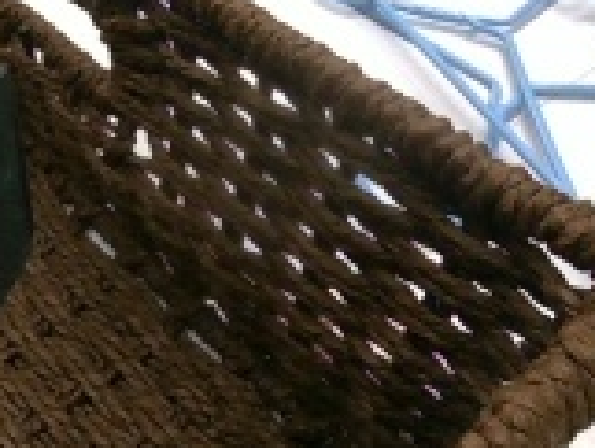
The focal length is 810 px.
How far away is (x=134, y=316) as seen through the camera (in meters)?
0.247

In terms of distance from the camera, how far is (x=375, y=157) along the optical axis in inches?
5.86

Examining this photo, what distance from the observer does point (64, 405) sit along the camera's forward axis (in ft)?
0.742

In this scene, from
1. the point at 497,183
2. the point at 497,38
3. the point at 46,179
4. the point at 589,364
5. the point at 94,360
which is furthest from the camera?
the point at 497,38

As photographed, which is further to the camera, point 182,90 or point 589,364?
point 182,90

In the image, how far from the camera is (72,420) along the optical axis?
0.731ft

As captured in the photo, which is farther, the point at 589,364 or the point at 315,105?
the point at 315,105

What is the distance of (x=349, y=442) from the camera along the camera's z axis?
21.0cm

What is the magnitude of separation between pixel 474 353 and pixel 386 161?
40mm

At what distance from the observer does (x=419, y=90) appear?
1.099ft

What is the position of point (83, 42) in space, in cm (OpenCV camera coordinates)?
(-9.4, -7.9, 34.7)

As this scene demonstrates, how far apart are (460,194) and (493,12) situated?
0.884ft

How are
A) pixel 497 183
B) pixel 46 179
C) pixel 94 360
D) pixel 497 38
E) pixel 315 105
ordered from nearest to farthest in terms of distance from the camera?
pixel 497 183 → pixel 315 105 → pixel 94 360 → pixel 46 179 → pixel 497 38

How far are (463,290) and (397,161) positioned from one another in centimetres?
2.6

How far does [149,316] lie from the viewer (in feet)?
0.809

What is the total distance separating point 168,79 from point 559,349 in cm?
12.6

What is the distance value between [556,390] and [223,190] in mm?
112

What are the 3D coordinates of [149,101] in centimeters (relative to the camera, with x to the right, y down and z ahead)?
(-3.8, -3.2, 20.7)

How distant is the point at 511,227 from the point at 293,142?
56 millimetres

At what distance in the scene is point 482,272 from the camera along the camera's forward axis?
5.56 inches

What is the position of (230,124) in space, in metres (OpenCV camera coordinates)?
(-0.015, -0.023, 0.184)

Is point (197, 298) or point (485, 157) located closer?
point (485, 157)

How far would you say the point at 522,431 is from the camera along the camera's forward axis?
97mm
